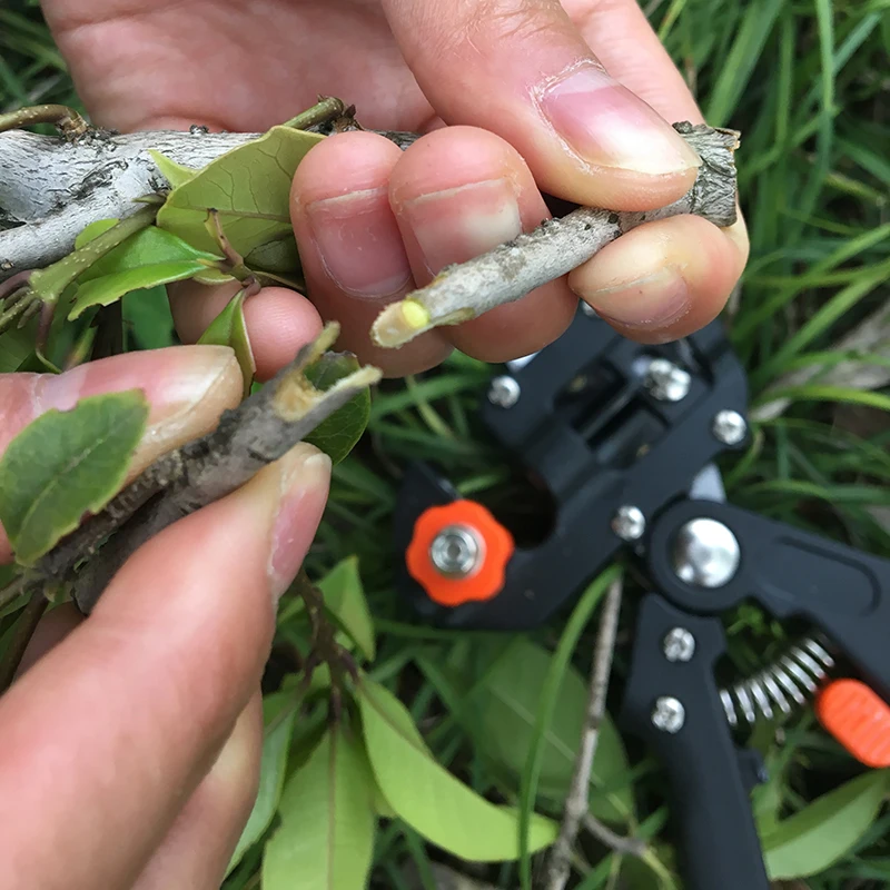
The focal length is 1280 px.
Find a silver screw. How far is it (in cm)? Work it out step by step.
Position in the image: (705, 553)
Edge pixels: (692, 520), (720, 586)
Size in the image = √((720 - 692)² + (586 - 520)²) = 72 px
True size ≈ 1.5 cm
Distance from the camera = focal length × true size / size in the image = 1280 × 1.5 / 72 = 26.7 cm
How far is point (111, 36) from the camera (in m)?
0.256
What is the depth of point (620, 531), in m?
0.270
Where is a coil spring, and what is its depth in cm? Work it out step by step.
Position in the image: (780, 683)
Edge pixels: (727, 717), (829, 652)
Size in the image = √((829 - 727)² + (717 - 652)²) = 121 px
True size ≈ 2.5 cm
Distance from the camera = focal length × true size / size in the image = 1280 × 2.5 / 121 = 26.4 cm
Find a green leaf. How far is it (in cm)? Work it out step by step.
Position in the image: (436, 788)
Edge pixels: (358, 699), (512, 859)
Size in the image = √((512 - 358)² + (859 - 699)²) = 222 px
True size ≈ 4.0 cm
Distance from the camera = focal length × true size / size in the image = 1280 × 4.0 / 222 = 23.1 cm
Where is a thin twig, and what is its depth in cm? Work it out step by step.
Position in the image: (557, 247)
Edge pixels: (374, 337), (734, 164)
Size in the image = √((734 - 374)² + (337 - 164)²) = 399 px
True size ≈ 5.7 cm
Distance from the camera = focal length × true size / size in the image = 1280 × 5.7 / 399 = 18.3 cm
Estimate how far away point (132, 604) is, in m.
0.160
